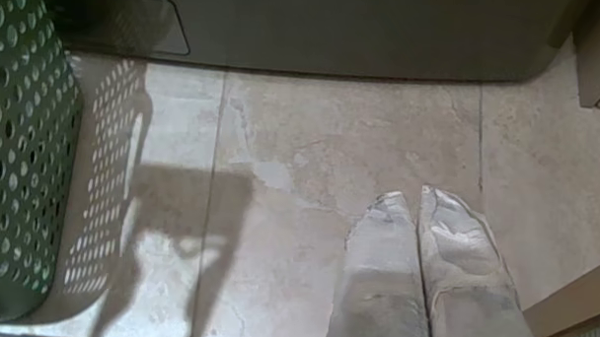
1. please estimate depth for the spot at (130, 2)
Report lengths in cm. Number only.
72.9
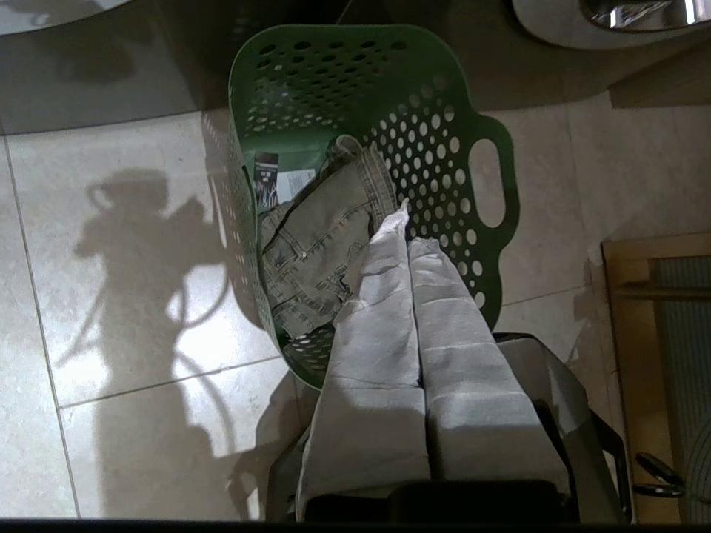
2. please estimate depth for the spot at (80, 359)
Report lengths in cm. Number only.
67.1
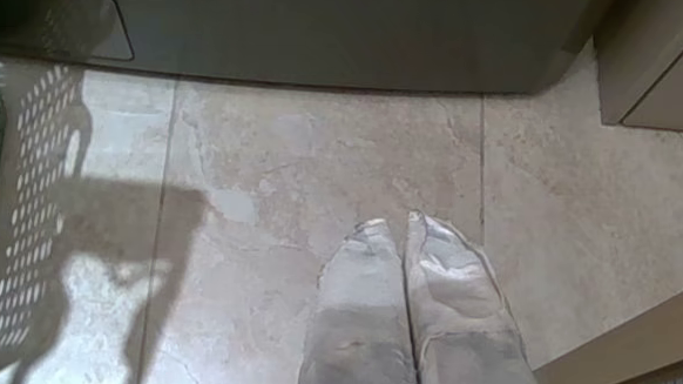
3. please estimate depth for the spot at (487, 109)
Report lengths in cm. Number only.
84.4
